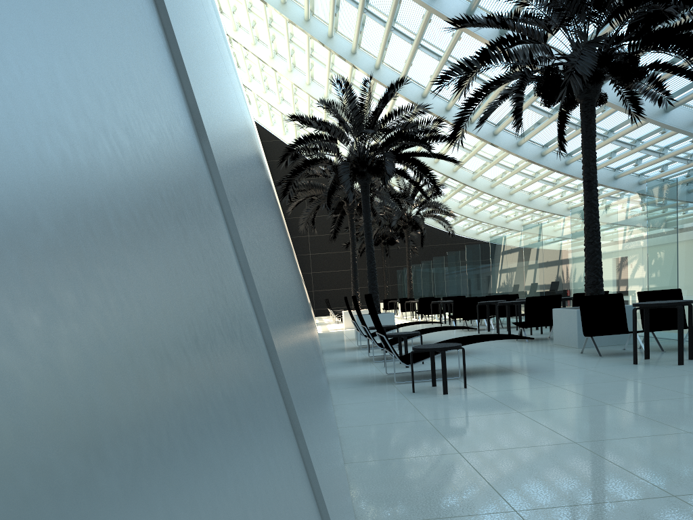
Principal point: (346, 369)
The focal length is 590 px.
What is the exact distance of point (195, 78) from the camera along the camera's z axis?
1501mm

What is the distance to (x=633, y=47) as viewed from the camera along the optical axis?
30.1ft

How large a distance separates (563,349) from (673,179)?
3.25 m

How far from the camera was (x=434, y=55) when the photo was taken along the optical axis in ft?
59.0

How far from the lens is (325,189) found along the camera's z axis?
63.7ft

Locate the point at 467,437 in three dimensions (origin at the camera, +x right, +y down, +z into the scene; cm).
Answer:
(93, 51, 451)

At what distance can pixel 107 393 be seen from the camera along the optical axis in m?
0.36

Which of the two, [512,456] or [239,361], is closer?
[239,361]

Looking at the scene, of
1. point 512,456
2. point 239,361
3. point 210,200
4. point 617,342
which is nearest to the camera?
point 239,361

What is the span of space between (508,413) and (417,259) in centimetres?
3601

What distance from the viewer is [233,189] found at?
1646mm

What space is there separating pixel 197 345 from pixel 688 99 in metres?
17.6

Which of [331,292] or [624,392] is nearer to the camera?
[624,392]

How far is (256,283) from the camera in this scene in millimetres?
1431

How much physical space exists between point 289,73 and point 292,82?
1.33 ft

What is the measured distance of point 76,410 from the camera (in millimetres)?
313

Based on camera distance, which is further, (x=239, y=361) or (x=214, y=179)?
(x=214, y=179)

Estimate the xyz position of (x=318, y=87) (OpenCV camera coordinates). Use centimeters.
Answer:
(-126, -1265, 2646)

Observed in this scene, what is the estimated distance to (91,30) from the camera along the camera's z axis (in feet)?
2.02

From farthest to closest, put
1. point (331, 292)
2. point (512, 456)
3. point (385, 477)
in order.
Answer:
point (331, 292)
point (512, 456)
point (385, 477)

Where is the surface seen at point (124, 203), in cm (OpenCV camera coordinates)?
(-20, -15, 54)

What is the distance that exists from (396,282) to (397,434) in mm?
36271

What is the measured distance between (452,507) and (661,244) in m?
8.53
